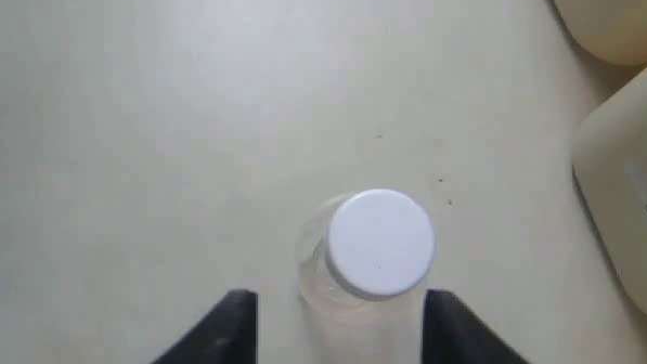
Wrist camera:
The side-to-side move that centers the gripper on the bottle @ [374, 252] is 1.2 centimetres to the right.
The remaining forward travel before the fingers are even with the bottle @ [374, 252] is 6.6 centimetres.
